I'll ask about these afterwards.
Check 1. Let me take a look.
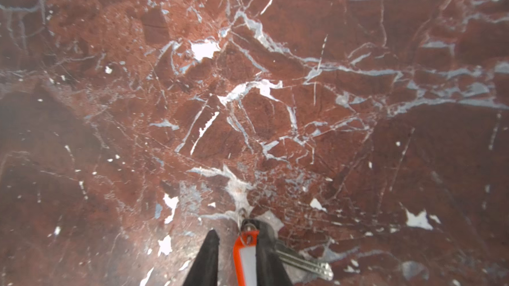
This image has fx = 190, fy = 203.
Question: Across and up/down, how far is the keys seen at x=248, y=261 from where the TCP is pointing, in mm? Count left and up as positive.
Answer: [-9, -25]

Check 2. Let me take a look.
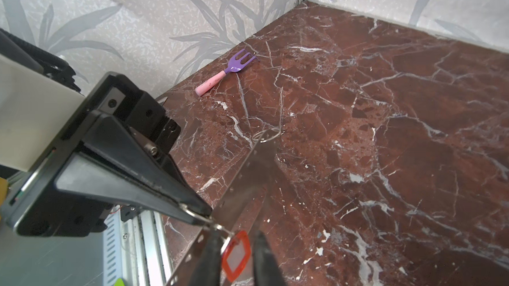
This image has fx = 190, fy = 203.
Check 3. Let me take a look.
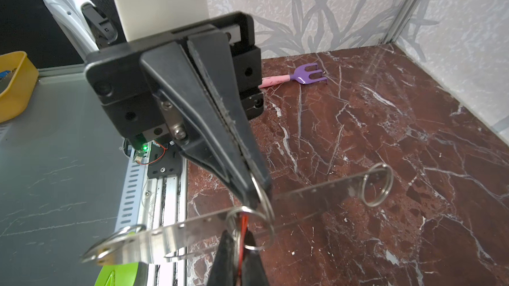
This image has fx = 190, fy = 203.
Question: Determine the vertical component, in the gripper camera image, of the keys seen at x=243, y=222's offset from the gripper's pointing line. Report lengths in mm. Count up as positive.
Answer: +12

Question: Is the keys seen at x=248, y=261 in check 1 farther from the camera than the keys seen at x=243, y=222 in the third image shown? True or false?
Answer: True

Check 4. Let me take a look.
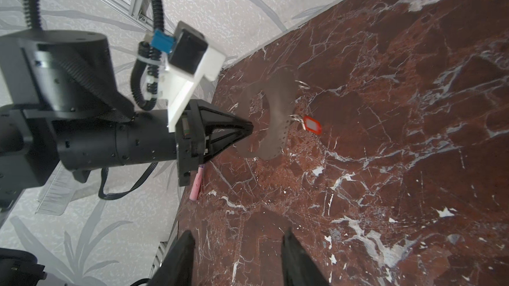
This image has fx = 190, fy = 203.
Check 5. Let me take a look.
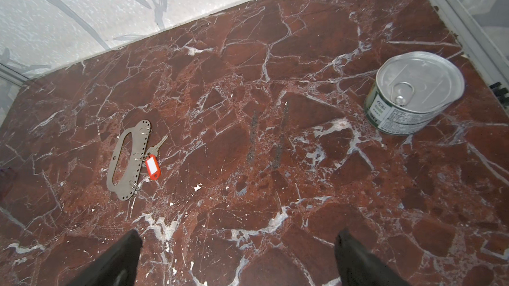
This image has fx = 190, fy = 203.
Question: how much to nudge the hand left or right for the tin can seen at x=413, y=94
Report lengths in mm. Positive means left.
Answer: -199

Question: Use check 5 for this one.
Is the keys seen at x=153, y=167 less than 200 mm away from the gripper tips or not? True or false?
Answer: False

